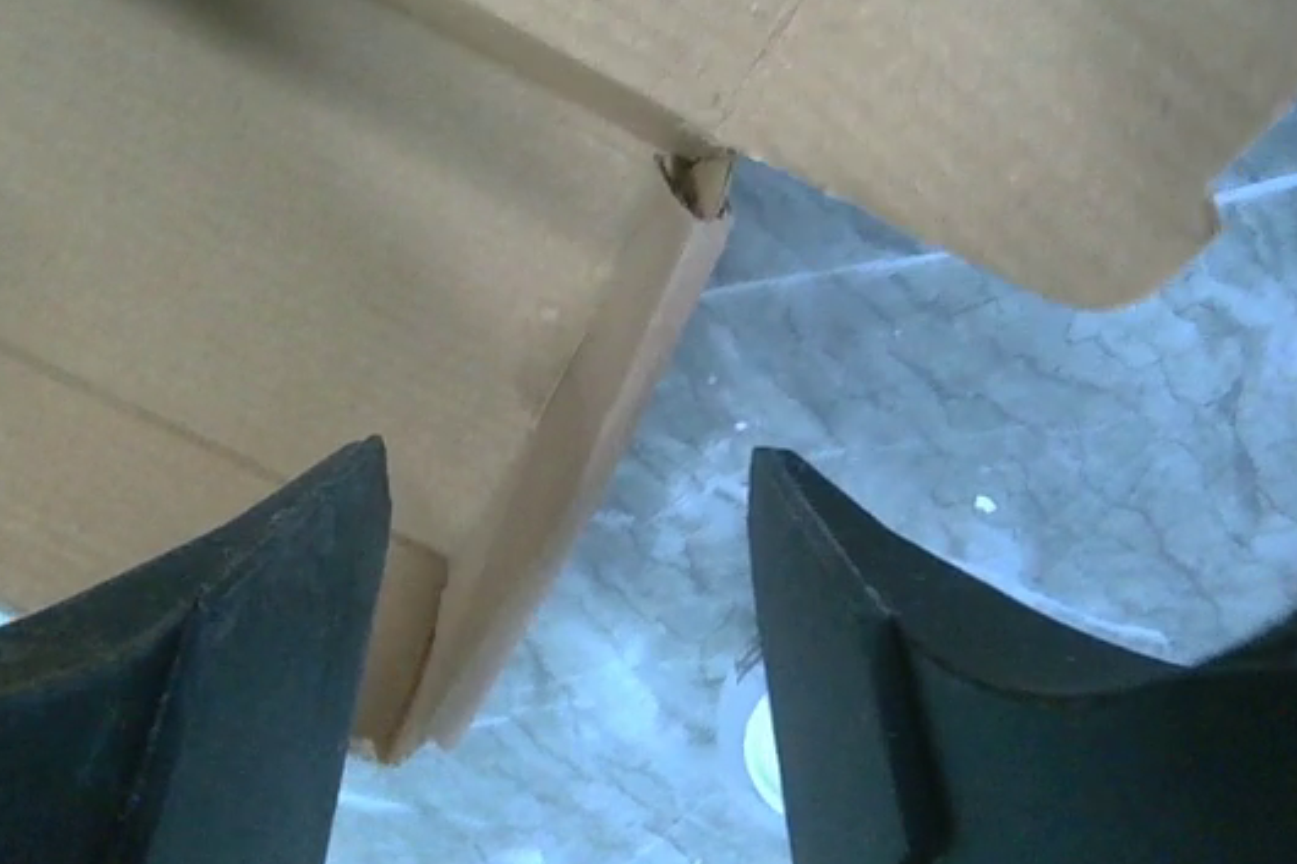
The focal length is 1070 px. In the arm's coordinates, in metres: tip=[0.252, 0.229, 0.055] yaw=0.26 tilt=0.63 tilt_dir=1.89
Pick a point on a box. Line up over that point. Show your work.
Box: pixel (84, 221)
Where the gripper would land: (570, 470)
Gap right in the image ≈ -0.090 m
Gap up in the image ≈ 0.029 m
Image right, in the arm's axes = (cos(yaw), sin(yaw)) = (cos(0.26), sin(0.26)) = (0.966, 0.257)
Image up, in the arm's axes = (-sin(yaw), cos(yaw)) = (-0.257, 0.966)
Move = gap right * image right + gap up * image up = -0.090 * (0.966, 0.257) + 0.029 * (-0.257, 0.966) = (-0.094, 0.005) m
Target = tip + move = (0.252, 0.229) + (-0.094, 0.005) = (0.158, 0.234) m
Length of the move = sqrt((-0.094)^2 + 0.005^2) = 0.094 m
Lined up to begin with (within 0.02 m)? 0.094 >= 0.02, so no
